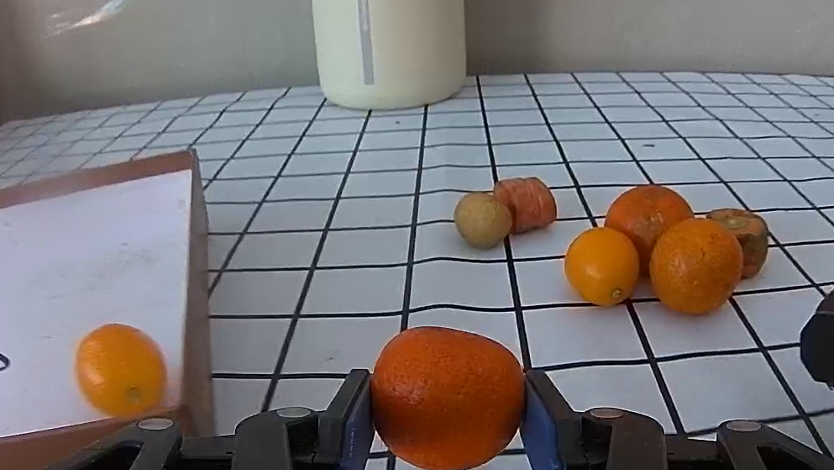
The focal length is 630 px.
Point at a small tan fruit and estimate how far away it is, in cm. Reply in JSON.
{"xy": [483, 219], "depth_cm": 30.0}
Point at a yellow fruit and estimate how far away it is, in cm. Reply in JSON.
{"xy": [601, 265], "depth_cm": 25.1}
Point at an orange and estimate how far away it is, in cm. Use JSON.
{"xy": [447, 397], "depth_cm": 13.2}
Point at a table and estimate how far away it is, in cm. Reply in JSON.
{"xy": [826, 157], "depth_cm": 40.1}
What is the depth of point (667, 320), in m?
0.248
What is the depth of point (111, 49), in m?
0.636
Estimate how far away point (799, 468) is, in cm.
7.9
